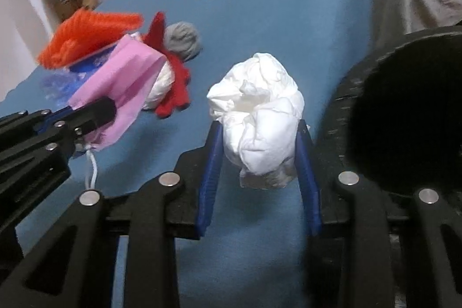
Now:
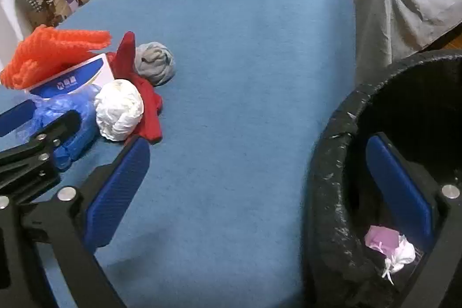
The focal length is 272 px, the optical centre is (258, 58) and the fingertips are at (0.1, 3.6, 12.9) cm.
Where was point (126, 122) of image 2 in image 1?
[157, 90]
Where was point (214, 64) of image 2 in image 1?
[238, 40]
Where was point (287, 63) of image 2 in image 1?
[305, 38]
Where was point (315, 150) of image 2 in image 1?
[326, 112]
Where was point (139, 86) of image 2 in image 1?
[169, 60]
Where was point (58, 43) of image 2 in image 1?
[96, 24]
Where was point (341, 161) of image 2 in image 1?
[345, 120]
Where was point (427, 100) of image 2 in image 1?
[433, 73]
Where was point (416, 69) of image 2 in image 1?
[420, 43]
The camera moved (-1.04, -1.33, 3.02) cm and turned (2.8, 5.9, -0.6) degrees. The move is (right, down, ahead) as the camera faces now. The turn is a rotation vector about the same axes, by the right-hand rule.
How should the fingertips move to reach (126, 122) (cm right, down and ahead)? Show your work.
Match in image 1: (157, 90)
Lens distortion: too large to triangulate
Estimated depth ≈ 21.3 cm
Right of the camera ≈ -11.6 cm
Down from the camera ≈ 5.6 cm
From the fingertips = (right, down, depth) - fingertips = (-11.6, 5.6, 21.3) - (0.1, 3.6, 12.9) = (-11.7, 2.0, 8.4) cm
Would the fingertips close on that exact spot? no
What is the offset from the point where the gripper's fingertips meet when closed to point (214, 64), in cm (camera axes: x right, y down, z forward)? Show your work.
Match in image 1: (238, 40)
Lens distortion: small
Corrected for the turn = (238, 40) rotated by (-2.8, -5.9, 0.6) degrees = (210, 53)
Parallax in y = 53 - 64 = -11 px
Pixels from centre = 53 - 58 = -5 px
Depth = (focal length · move down - pixels from centre · move ahead) / parallax = (272 · (-1.33) - (-5) · 3.02) / (-11) = (-361.76 - (-15.1)) / (-11) = -346.66 / (-11) = 31.5 cm
Right of the camera = (x - centre x) · depth / focal length = (214 - 258) · 31.5 / 272 = -5.1 cm
Down from the camera = (y - centre y) · depth / focal length = (64 - 58) · 31.5 / 272 = 0.7 cm
From the fingertips = (right, down, depth) - fingertips = (-5.1, 0.7, 31.5) - (0.1, 3.6, 12.9) = (-5.2, -2.9, 18.6) cm
Would the fingertips close on that exact spot? no
